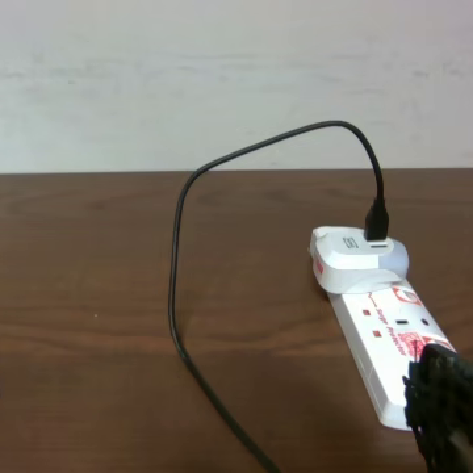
From the tips of the fingers, how far forward along the approach axis is the black plug?
24.0 centimeters

How much more forward travel do the fingers need to be level with the white adapter at (359, 267)?
21.6 centimeters

Which way, and how far, should the hand shift sideways to be centered on the black plug?
14.6 centimeters to the right

teleop check: sideways distance from claw to the white adapter at (359, 267)?
12.8 centimeters to the right

